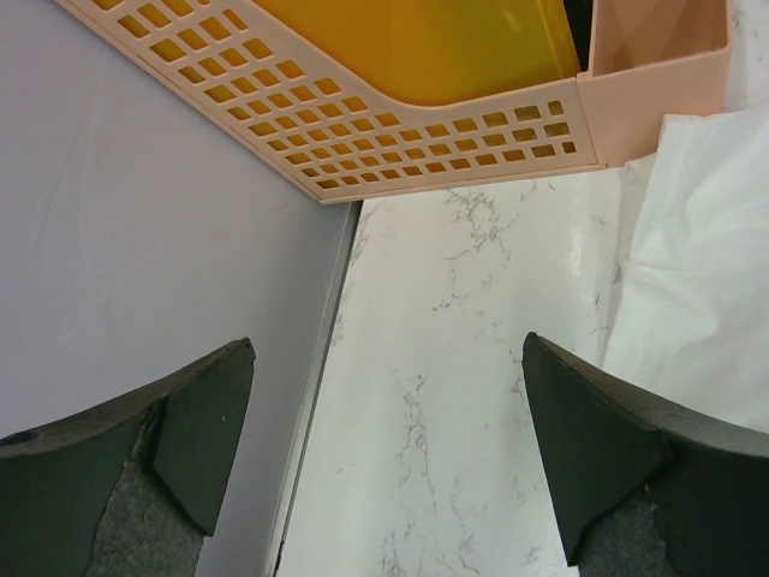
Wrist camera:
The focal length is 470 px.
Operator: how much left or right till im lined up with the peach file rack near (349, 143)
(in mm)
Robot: left: 30 mm
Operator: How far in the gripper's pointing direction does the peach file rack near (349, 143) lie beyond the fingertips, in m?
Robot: 0.230 m
